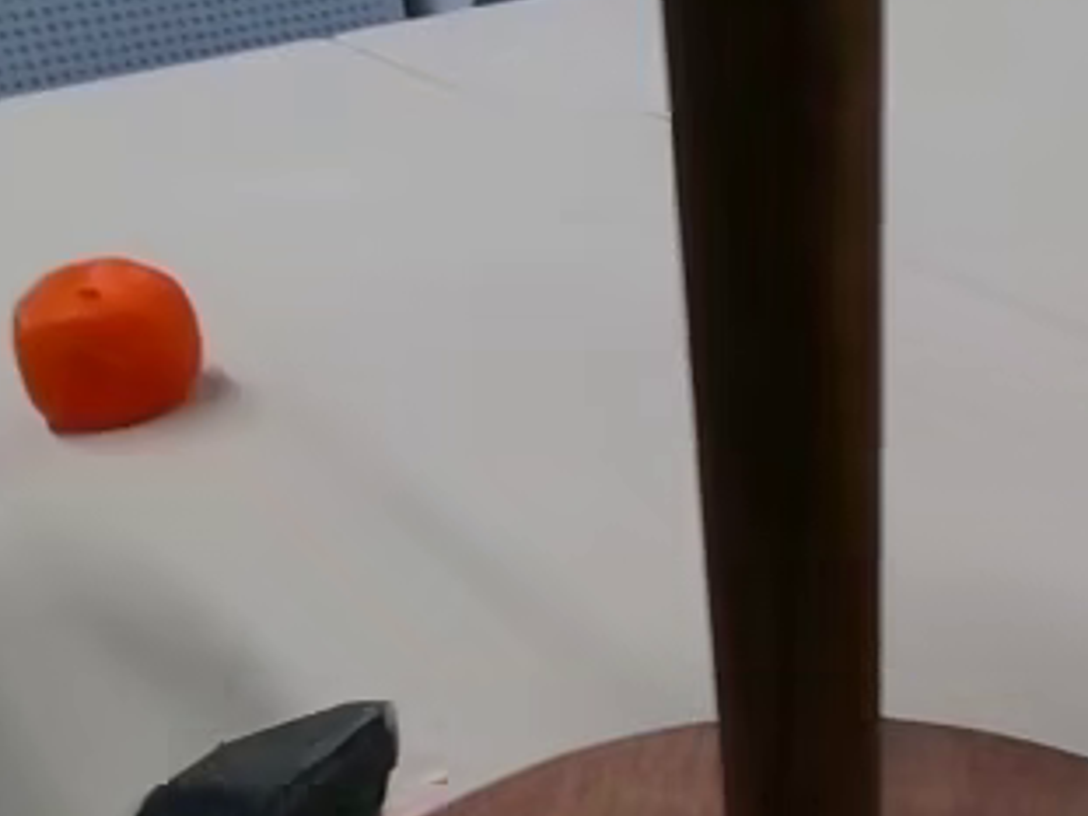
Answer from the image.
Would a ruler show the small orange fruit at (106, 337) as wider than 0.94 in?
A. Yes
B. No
A. Yes

